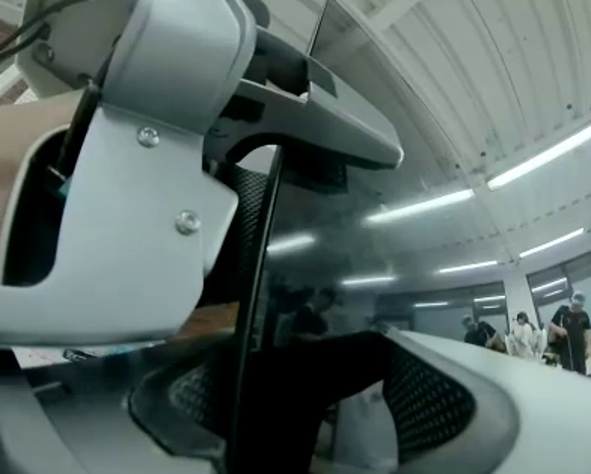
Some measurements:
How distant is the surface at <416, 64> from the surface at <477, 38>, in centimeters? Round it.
Around 50 centimeters, point to point.
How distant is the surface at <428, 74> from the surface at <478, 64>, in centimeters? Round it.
Around 42 centimeters, point to point.
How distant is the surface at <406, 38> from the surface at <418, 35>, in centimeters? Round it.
Around 9 centimeters, point to point.
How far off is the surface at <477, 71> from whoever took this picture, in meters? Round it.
About 1.18 meters from the camera.
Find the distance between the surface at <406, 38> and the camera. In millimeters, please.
Roughly 1145 millimeters.
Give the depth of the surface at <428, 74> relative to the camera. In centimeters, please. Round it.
I'd say 133 centimeters.
